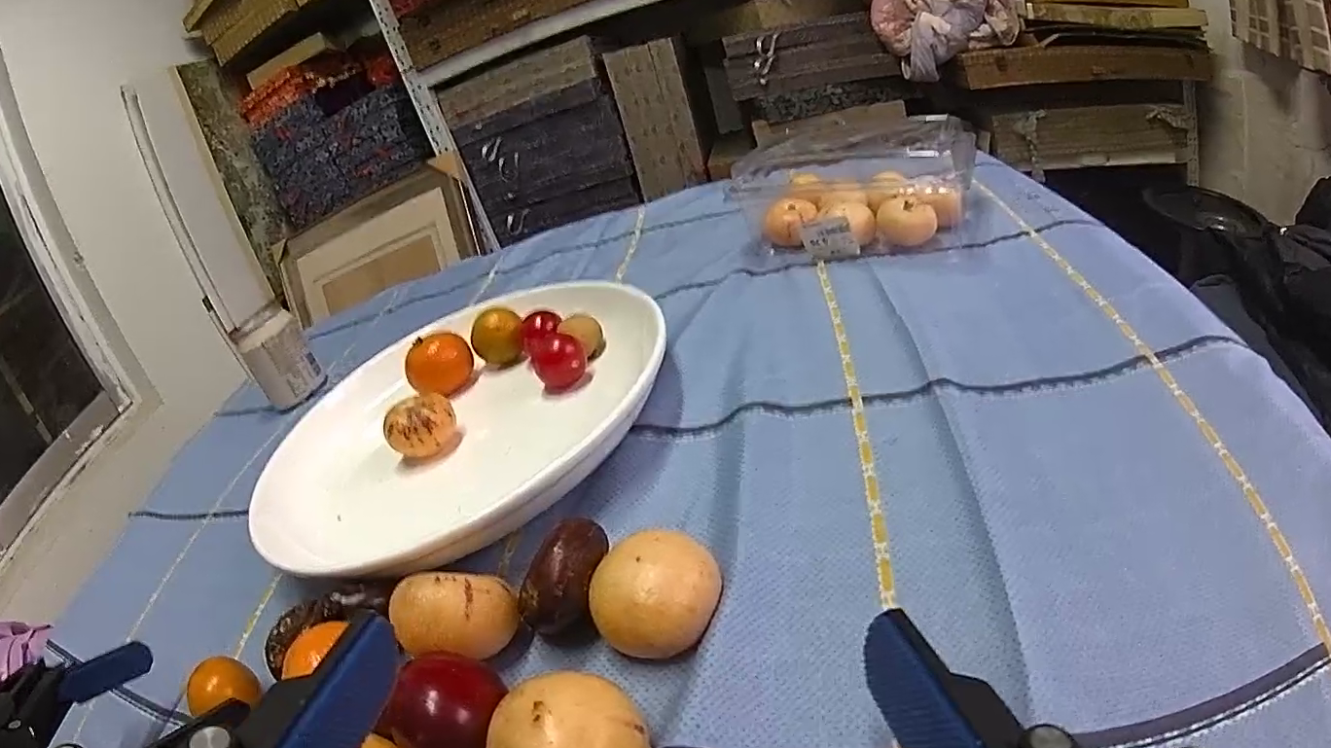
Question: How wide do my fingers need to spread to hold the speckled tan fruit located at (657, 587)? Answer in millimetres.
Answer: 40 millimetres

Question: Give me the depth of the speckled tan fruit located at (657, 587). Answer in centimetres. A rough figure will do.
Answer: 18 centimetres

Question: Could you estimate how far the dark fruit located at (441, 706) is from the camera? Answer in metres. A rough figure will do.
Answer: 0.16 metres

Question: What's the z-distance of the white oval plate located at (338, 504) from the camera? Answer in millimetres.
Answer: 319 millimetres

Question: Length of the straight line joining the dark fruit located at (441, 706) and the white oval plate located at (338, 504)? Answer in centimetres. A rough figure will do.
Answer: 20 centimetres

